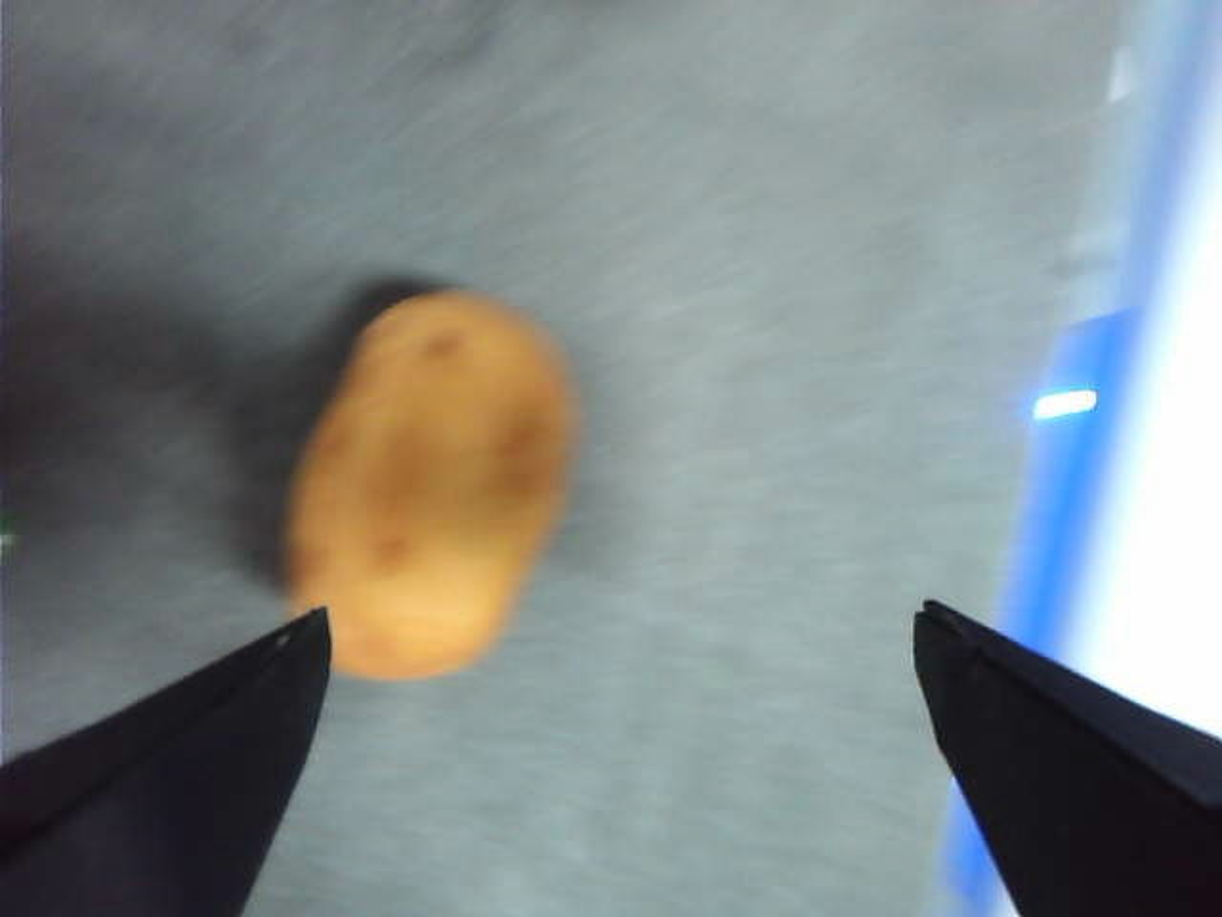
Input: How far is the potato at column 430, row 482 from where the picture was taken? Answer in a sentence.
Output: The image puts the potato at column 430, row 482 at a depth of 18.7 centimetres.
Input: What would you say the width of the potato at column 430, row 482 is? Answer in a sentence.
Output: The true width of the potato at column 430, row 482 is 6.0 centimetres.
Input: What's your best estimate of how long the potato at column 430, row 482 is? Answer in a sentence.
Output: The longest side of the potato at column 430, row 482 is approximately 9.1 centimetres.
